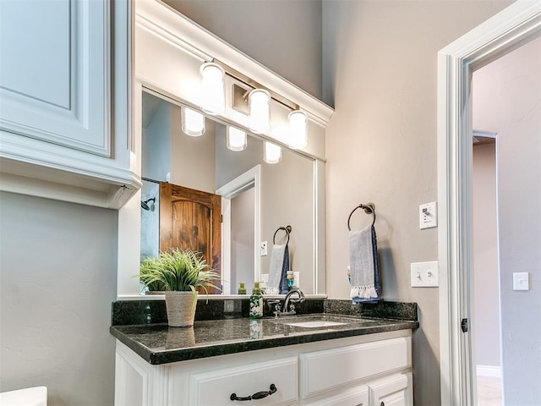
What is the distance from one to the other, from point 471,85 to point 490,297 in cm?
311

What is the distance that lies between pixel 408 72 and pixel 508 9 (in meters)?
0.49

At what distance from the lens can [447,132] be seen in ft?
5.49

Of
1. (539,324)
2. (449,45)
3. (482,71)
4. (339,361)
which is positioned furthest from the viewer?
(482,71)

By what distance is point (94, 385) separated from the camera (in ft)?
4.15

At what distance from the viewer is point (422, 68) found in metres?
1.84

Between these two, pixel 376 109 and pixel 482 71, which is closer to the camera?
pixel 376 109

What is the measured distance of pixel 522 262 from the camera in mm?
2494

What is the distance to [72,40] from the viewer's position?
95 cm

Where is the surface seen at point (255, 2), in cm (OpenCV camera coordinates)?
(-8, -112, 206)

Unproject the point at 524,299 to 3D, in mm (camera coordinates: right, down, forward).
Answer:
(1703, 643, 2477)

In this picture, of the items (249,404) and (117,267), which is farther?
(117,267)

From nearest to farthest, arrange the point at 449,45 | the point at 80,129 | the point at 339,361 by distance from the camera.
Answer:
the point at 80,129
the point at 339,361
the point at 449,45

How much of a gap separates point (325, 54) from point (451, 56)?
0.93m

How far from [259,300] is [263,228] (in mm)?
409

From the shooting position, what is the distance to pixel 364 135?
82.1 inches

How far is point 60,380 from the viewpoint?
3.91 ft

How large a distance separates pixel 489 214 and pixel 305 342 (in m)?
3.64

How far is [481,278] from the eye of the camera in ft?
13.2

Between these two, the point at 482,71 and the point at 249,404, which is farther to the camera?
the point at 482,71

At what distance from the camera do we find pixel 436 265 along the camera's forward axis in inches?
64.9

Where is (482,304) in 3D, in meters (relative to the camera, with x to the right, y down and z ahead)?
(2.31, 1.10, 4.03)

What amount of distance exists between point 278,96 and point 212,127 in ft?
1.62
